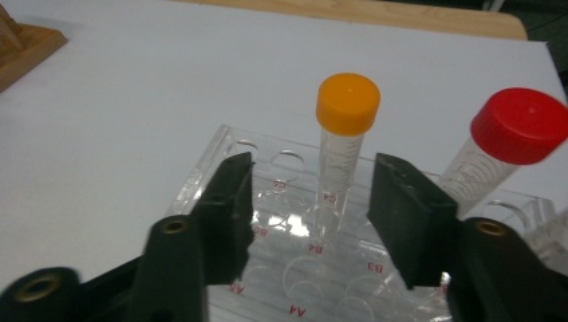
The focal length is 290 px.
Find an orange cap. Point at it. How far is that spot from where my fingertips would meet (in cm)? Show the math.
Where the fingertips would meet: pixel (306, 177), depth ≈ 11.2 cm
Orange cap: pixel (350, 94), depth ≈ 9.6 cm
Forward = object depth - fingertip depth = 9.6 - 11.2 = -1.6 cm
Right of the fingertips ≈ 1.3 cm
Down from the fingertips ≈ -2.8 cm
Distance = √(forward² + right² + down²) = √((-1.6)² + 1.3² + (-2.8)²) = 3.5 cm
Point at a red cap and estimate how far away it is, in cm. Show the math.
Pixel: (519, 124)
Opposite edges: (496, 157), (545, 95)
Span in the image = √((545 - 496)² + (157 - 95)²) = 79 px
Physical span ≈ 2.1 cm
Depth = focal length × physical span / span in the image = 290 × 2.1 / 79 = 7.7 cm
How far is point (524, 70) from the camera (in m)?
0.28
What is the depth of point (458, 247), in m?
0.07
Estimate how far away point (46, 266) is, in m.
0.19
